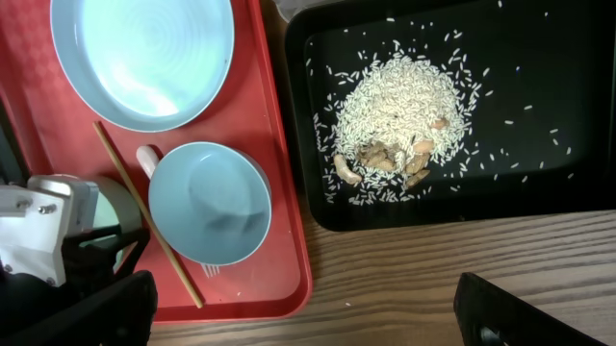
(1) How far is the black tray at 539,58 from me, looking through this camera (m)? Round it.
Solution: 0.25 meters.
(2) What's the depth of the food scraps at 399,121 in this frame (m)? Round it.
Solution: 0.28 meters.
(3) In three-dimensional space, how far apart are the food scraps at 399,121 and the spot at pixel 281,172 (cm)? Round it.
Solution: 12 centimeters.
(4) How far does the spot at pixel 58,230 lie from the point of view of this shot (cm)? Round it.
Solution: 22 centimeters.
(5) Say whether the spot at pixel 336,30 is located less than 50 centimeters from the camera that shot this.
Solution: Yes.
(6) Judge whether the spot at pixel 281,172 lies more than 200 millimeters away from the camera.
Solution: Yes.
